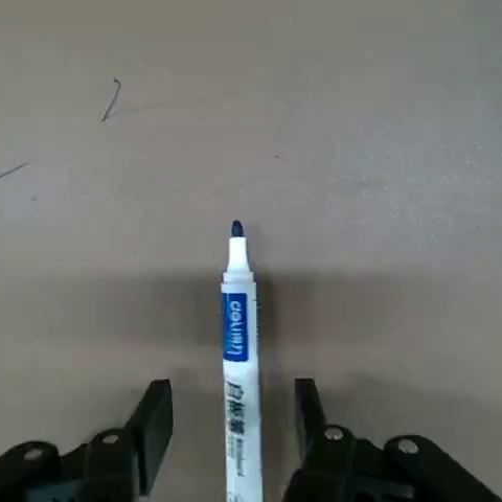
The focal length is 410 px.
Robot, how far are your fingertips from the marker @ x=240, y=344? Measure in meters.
0.020m away.
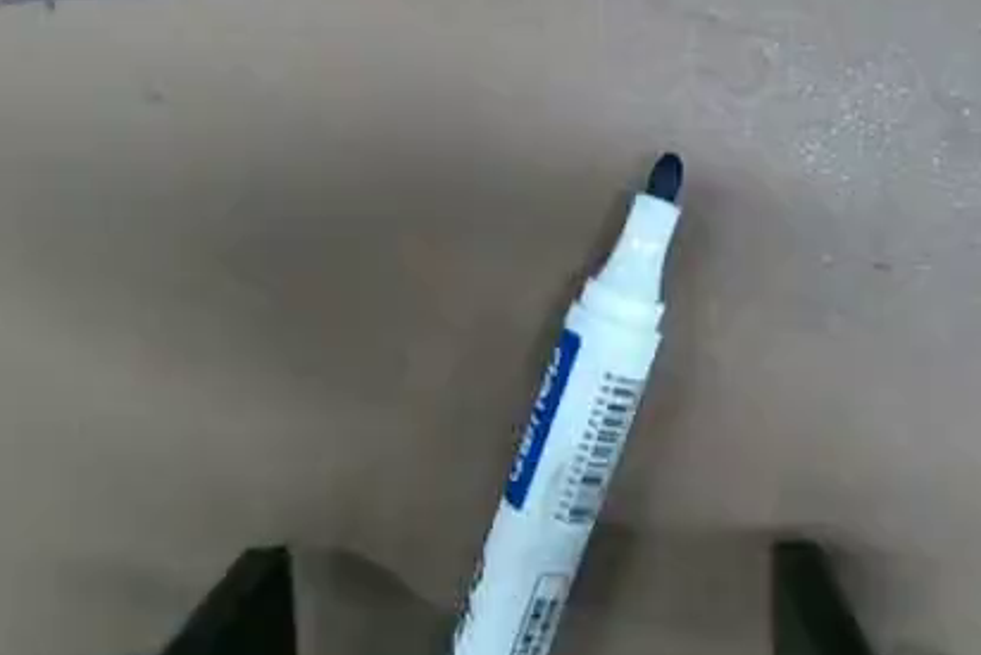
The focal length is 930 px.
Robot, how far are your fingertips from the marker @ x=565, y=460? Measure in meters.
0.026m away.
